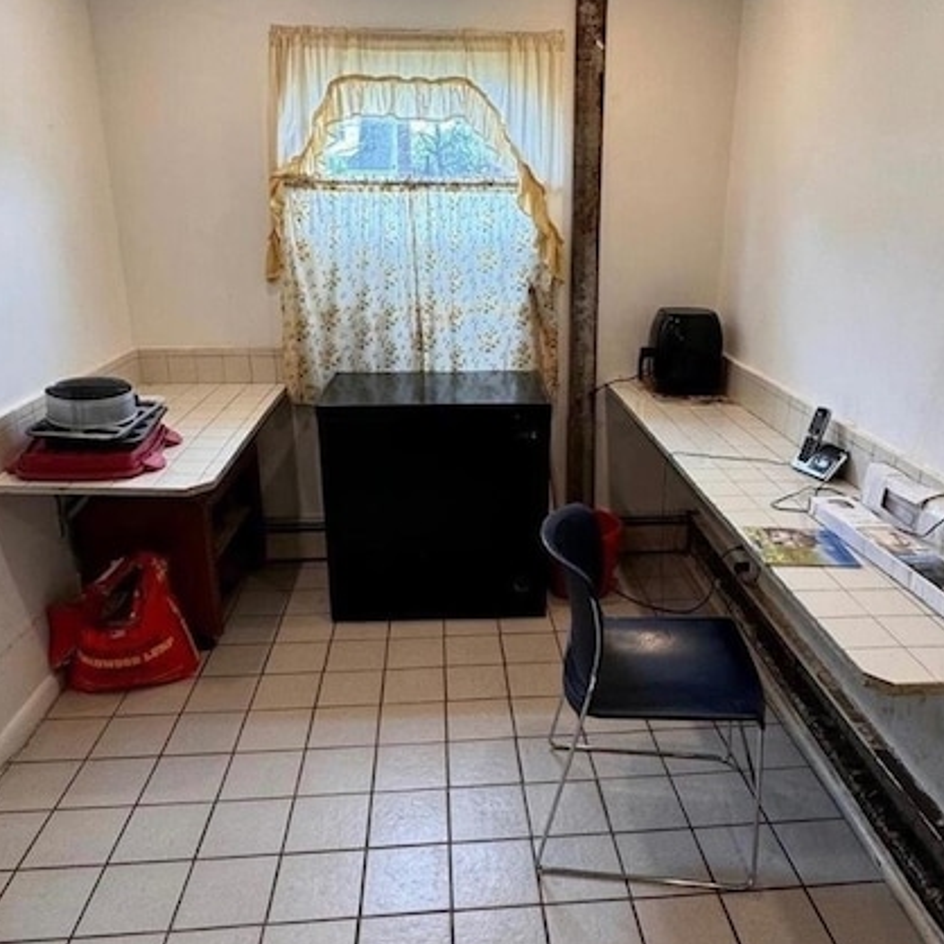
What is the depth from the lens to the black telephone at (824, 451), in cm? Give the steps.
Edge pixels: (828, 408), (800, 474)
Actual size parallel to the image plane ≈ 20.1 cm
Apparent size = √((828 - 800)² + (474 - 408)²) = 72 px
Focal length ≈ 760 px
Distance from the camera = focal length × actual size / apparent size = 760 × 20.1 / 72 = 212.2 cm
